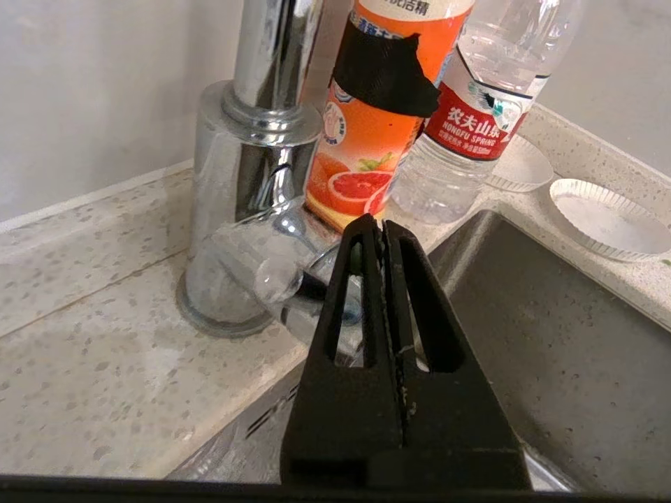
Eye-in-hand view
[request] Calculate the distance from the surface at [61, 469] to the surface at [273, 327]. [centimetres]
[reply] Around 10.3 centimetres
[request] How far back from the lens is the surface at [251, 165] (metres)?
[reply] Around 0.170 metres
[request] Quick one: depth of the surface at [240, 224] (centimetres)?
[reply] Around 18.6 centimetres
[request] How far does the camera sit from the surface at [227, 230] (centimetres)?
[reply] Around 18.7 centimetres
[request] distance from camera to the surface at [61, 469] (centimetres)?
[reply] Around 16.0 centimetres
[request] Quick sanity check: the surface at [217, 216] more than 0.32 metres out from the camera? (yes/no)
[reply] No
